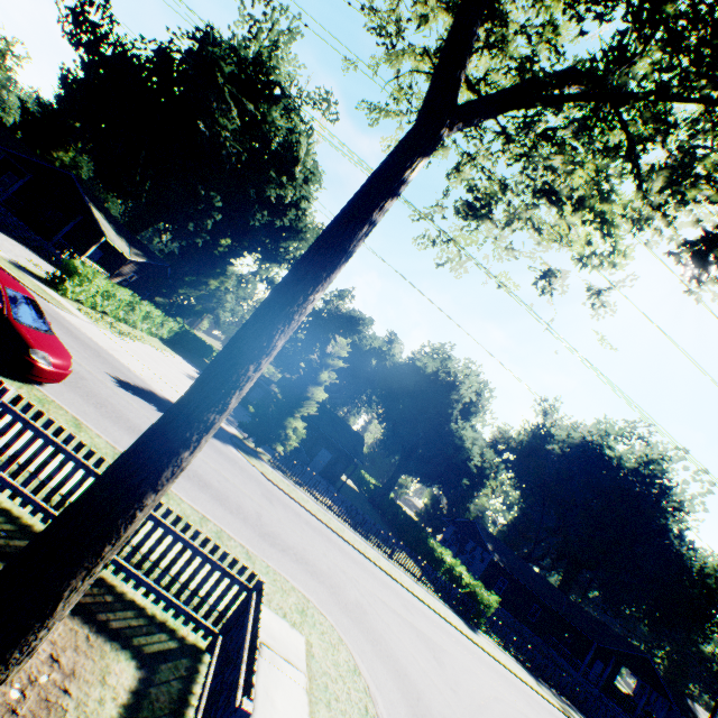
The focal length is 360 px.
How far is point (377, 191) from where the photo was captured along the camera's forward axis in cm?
479

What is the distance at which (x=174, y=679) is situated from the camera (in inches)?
192

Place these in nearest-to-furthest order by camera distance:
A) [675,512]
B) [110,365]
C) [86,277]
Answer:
[110,365] < [86,277] < [675,512]

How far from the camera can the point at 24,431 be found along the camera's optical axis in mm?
5555

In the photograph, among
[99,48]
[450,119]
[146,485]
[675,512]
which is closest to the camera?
[146,485]

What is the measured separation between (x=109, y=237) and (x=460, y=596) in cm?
3818

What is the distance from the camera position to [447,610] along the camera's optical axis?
21422 mm

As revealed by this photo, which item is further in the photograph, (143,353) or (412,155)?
(143,353)

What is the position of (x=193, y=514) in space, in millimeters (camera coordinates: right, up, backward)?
(-4206, -3949, -9125)

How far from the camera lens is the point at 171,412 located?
3.96 m

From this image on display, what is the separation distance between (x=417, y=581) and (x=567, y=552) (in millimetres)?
57167

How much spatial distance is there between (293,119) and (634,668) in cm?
6737

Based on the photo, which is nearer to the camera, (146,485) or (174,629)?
(146,485)

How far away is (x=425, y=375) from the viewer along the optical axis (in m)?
44.2

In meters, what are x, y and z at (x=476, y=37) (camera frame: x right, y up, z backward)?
(1.93, 5.28, -5.90)

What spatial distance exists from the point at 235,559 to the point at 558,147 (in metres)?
14.9

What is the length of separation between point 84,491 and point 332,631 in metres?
7.91

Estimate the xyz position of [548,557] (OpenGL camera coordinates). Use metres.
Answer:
(39.46, -41.33, -74.94)

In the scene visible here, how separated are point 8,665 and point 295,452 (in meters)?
24.4

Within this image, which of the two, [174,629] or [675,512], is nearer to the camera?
[174,629]

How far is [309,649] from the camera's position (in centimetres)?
760

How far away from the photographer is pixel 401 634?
12.6 meters

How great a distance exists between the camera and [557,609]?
38.0 meters
